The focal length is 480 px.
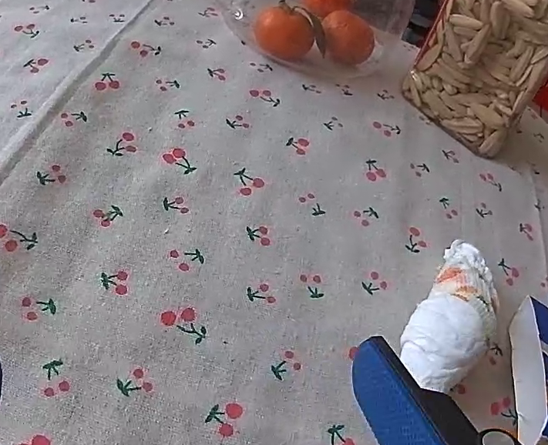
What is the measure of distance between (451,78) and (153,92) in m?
0.194

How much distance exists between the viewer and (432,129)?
12.15 inches

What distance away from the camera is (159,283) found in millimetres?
189

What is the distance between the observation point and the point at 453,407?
8.7 centimetres

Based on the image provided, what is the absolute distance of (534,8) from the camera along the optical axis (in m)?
0.231

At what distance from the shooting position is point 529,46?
0.253 metres

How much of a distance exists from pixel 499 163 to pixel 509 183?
0.060ft

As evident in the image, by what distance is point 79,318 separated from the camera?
0.169 metres

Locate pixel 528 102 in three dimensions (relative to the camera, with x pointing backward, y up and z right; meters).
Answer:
(-0.275, 0.076, 0.171)

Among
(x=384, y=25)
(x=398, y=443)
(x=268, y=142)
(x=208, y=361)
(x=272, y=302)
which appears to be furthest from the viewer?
(x=384, y=25)

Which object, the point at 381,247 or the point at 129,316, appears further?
the point at 381,247

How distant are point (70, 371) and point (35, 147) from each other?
11.2 cm

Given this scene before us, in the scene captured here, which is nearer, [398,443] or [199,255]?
[398,443]

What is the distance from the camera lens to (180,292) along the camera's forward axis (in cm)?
18.9

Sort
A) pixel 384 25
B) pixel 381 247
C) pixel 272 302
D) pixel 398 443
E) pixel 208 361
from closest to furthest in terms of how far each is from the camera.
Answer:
pixel 398 443, pixel 208 361, pixel 272 302, pixel 381 247, pixel 384 25

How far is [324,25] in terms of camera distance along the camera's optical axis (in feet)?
0.950

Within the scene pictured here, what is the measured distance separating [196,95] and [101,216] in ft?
0.329

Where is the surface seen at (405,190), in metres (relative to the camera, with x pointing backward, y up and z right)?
(-0.265, 0.018, 0.075)

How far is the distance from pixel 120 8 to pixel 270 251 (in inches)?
8.08

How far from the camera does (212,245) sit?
8.17 inches

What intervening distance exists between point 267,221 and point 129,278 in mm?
72

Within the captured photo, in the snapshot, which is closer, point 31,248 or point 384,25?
point 31,248

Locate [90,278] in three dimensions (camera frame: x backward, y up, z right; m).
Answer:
(-0.181, -0.023, -0.073)
